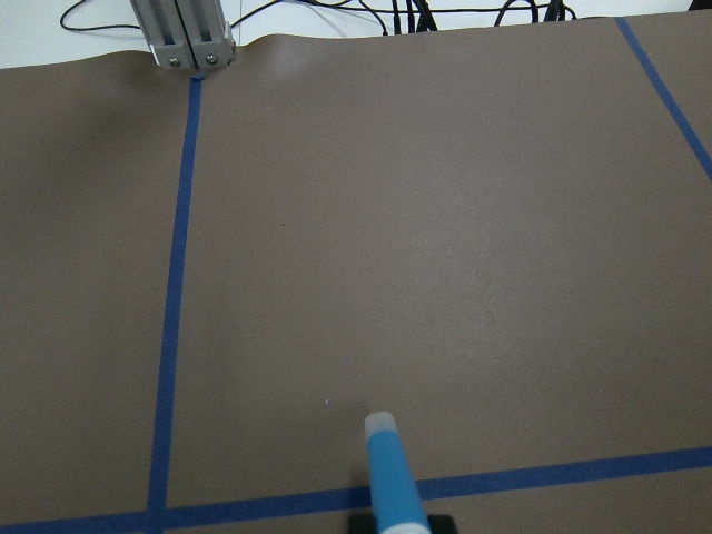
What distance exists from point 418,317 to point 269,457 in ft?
0.40

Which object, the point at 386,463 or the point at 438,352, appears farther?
the point at 438,352

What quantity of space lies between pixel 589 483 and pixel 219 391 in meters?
0.21

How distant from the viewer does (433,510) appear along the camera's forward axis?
26.6 cm

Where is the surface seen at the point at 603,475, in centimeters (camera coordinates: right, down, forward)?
(13.2, 11.2, 27.3)

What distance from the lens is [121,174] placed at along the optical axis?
401 millimetres

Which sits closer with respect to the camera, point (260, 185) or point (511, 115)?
point (260, 185)

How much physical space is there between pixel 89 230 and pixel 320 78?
0.23m

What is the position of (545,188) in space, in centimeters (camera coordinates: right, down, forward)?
(14.1, -5.7, 38.2)

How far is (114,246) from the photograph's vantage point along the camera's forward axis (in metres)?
0.36

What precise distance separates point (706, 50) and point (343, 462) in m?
0.48

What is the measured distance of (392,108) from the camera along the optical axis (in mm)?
433

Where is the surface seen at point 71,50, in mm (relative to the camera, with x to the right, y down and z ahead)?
(-368, -278, 662)

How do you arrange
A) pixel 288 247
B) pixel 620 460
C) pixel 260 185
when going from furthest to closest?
pixel 260 185 → pixel 288 247 → pixel 620 460

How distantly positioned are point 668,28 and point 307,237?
405 millimetres

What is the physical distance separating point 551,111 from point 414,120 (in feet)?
0.37

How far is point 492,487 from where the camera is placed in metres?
0.27

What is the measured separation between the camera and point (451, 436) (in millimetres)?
286

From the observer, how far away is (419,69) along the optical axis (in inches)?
18.09

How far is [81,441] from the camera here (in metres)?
0.29

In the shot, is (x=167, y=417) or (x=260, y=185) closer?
(x=167, y=417)

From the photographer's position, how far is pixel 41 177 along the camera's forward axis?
40.1 cm

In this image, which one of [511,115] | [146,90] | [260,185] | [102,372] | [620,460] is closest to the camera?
[620,460]
